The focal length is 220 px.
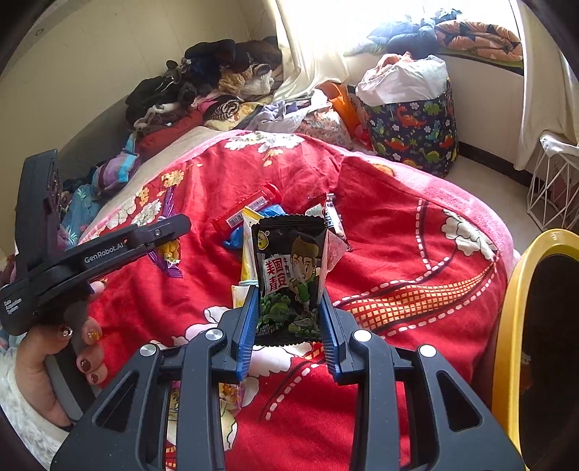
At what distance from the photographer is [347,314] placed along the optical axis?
0.309 ft

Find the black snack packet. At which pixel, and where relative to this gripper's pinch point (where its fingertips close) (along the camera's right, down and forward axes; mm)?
(290, 275), offset (0, -17, -16)

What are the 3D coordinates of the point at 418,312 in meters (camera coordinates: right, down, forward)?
(0.102, 0.059, 0.145)

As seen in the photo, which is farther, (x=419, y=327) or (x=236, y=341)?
(x=419, y=327)

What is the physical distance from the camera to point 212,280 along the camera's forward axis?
22.8 centimetres

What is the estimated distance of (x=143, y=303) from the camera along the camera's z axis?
0.685 feet

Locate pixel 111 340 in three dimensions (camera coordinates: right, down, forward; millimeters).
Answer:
(-238, 139, 203)

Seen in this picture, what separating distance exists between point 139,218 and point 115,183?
0.733 meters

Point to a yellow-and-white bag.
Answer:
(248, 250)

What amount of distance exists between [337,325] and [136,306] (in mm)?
244

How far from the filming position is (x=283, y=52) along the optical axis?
4.240ft

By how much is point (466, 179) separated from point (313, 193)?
115.5cm

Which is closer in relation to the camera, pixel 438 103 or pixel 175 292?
pixel 175 292

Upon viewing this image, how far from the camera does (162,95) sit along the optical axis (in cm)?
119.5

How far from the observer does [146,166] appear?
1041 mm

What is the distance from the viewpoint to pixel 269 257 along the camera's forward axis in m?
0.117

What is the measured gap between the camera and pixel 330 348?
7.8cm

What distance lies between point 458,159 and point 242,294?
1.453m

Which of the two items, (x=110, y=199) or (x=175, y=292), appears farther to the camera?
(x=110, y=199)

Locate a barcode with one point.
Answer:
(236,219)
